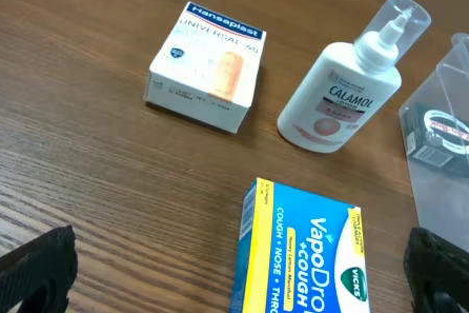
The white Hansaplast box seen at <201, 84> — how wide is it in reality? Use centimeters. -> 7.8
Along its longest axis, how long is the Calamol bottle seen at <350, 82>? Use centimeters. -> 13.9
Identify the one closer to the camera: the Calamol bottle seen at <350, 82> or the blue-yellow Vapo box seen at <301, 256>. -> blue-yellow Vapo box
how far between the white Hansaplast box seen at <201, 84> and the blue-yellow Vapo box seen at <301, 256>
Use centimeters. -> 13.7
